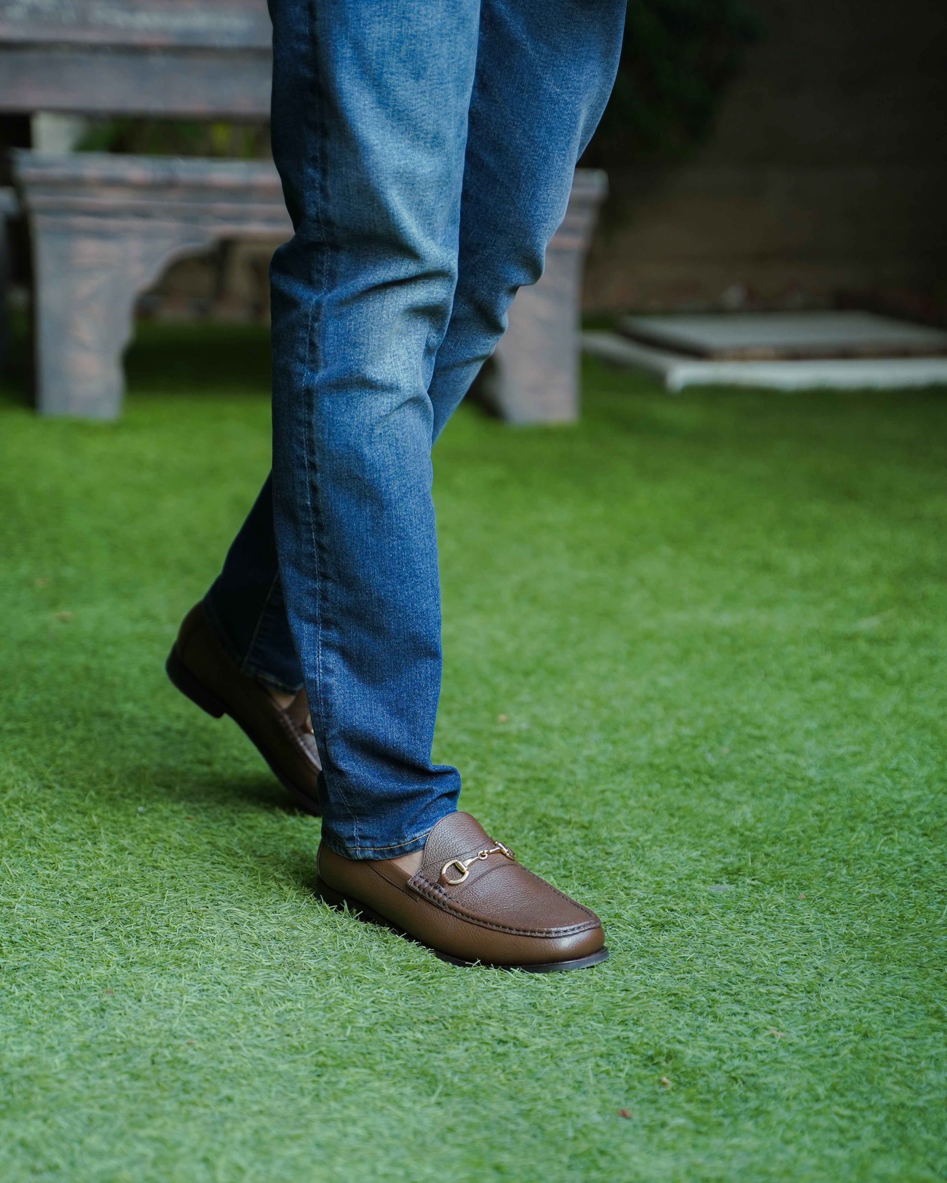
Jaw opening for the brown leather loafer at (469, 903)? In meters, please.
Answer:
Best guess: 0.11 meters.
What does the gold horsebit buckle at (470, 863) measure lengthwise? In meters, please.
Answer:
About 0.06 meters, I think.
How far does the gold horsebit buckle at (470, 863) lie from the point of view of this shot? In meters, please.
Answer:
Roughly 1.63 meters from the viewpoint.
